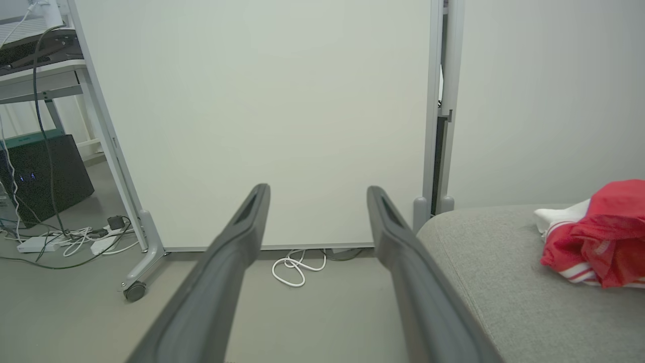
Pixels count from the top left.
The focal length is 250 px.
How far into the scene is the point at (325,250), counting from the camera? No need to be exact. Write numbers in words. ninety-four centimetres
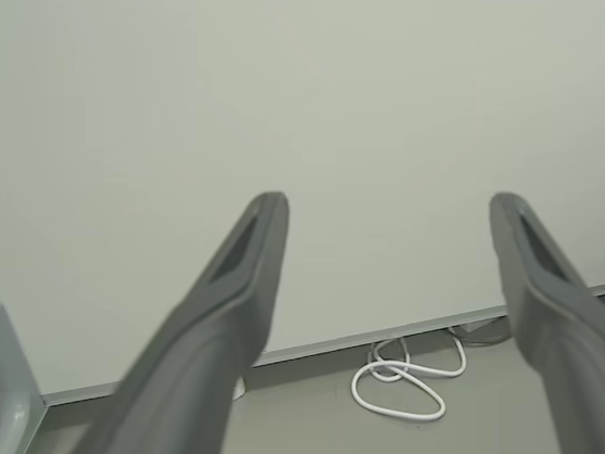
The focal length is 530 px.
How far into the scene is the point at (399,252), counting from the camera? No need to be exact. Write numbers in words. seventy-eight centimetres
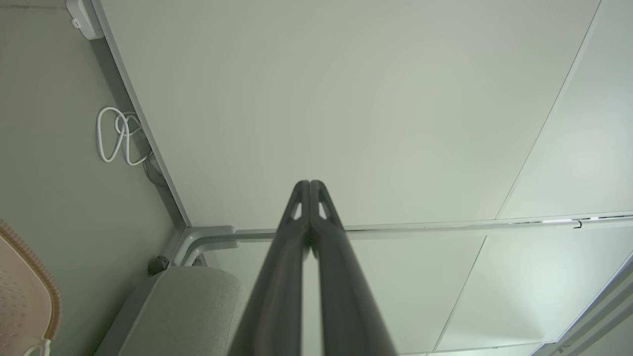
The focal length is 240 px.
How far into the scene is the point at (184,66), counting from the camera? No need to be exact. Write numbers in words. sixty-one centimetres
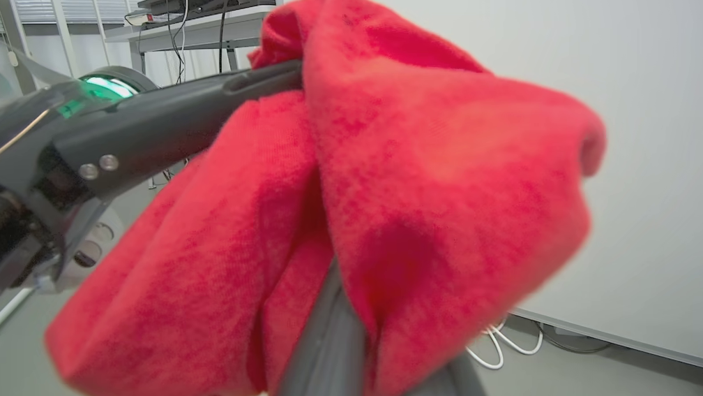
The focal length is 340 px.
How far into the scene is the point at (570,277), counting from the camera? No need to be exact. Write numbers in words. sixty-four centimetres
